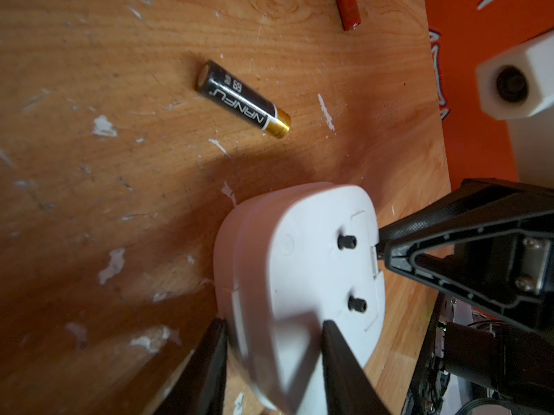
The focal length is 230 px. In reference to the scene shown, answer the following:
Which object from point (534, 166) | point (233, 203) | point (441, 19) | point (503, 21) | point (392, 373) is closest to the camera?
point (233, 203)

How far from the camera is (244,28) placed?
12.2 cm

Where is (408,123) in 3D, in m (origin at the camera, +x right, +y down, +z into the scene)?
(0.172, -0.103, 0.299)

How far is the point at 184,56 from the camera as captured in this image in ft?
0.326

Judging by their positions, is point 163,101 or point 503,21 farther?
point 503,21

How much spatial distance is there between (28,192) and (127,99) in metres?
0.041

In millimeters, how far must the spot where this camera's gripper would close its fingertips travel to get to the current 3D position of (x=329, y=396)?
27

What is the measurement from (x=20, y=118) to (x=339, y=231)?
11.3cm

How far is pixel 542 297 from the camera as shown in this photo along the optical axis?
0.409 feet

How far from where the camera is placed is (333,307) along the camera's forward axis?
100 mm

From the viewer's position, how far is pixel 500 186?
0.476 feet

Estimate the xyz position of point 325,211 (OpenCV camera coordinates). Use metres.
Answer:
(0.021, 0.002, 0.099)

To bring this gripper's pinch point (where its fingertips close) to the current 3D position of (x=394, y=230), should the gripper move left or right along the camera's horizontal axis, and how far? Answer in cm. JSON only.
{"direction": "right", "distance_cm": 7.3}

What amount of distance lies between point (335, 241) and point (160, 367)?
0.273 feet

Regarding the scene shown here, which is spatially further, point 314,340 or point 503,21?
point 503,21

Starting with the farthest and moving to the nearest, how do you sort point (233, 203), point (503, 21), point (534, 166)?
point (503, 21) → point (534, 166) → point (233, 203)

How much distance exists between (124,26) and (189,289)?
98mm

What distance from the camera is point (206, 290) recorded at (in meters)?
0.104

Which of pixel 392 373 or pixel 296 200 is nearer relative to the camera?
pixel 296 200

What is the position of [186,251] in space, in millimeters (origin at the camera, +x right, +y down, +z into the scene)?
(-38, 17, 98)

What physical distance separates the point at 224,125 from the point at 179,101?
0.072 feet

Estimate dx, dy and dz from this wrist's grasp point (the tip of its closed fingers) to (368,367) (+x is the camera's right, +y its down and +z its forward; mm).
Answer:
(77, 81, 105)

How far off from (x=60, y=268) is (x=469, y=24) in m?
0.627

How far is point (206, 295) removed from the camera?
0.104m

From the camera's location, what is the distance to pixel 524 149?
140 millimetres

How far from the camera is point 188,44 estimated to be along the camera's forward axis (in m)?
0.101

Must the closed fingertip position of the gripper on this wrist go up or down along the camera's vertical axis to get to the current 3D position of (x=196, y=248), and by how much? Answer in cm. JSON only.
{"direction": "up", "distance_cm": 3.1}
